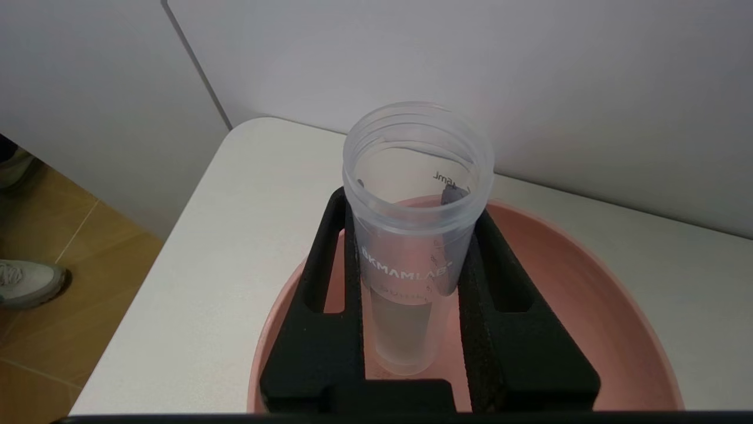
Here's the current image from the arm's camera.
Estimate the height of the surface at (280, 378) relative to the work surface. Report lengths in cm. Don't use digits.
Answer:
Fifteen centimetres.
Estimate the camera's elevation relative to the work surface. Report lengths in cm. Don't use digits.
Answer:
Twenty-two centimetres.
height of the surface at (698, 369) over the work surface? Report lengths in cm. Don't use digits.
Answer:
Zero centimetres.
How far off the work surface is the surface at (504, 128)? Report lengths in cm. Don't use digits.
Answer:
Five centimetres.
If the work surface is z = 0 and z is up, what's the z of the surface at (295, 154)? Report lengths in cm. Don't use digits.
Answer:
Zero centimetres.
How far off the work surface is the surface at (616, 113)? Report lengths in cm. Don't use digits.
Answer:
Seven centimetres.
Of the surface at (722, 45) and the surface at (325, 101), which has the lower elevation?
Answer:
The surface at (325, 101).
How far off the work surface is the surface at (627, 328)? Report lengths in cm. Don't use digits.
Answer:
Seven centimetres.
